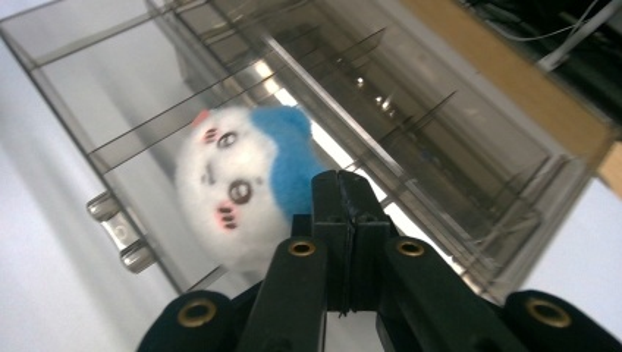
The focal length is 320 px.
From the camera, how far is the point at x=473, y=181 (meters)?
0.242 metres.
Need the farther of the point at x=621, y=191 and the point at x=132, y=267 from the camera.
The point at x=621, y=191.
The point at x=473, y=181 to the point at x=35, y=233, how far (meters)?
0.297 metres.
